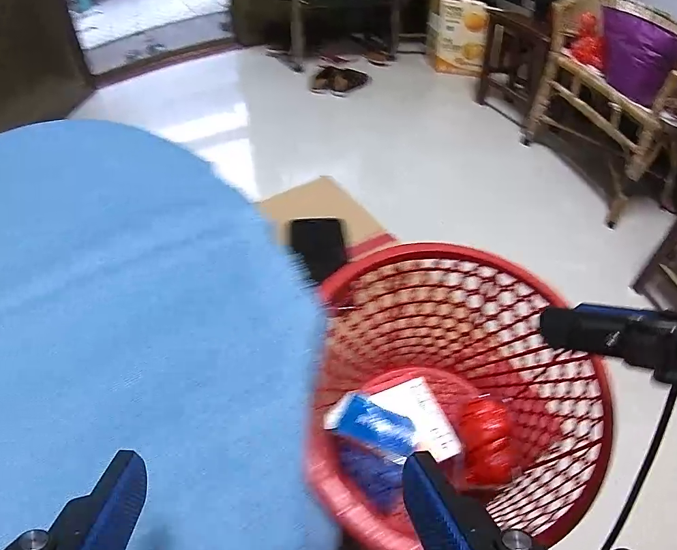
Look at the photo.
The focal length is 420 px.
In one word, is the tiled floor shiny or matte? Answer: Shiny
which one closer to camera, pixel <276, 444> or pixel <519, 253>? Answer: pixel <276, 444>
Tell which is farther away: pixel <510, 193> or the blue cloth at <54, 303>. Answer: pixel <510, 193>
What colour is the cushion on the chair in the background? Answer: Purple
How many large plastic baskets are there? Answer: There is one large plastic basket.
